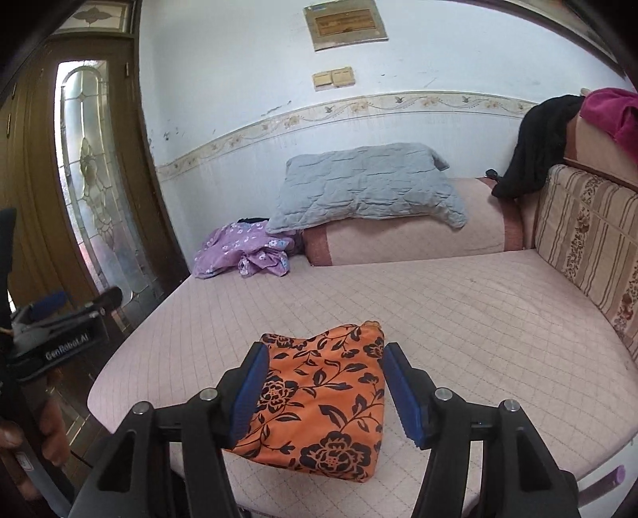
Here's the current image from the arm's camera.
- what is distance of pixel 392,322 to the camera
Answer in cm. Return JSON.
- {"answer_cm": 50.5}
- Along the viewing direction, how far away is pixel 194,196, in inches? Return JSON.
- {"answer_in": 46.5}
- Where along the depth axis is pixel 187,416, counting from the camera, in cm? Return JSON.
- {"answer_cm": 6.4}
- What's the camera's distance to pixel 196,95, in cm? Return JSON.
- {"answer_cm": 87.6}
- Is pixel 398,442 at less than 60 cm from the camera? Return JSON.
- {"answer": true}
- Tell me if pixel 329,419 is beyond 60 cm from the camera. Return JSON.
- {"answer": false}
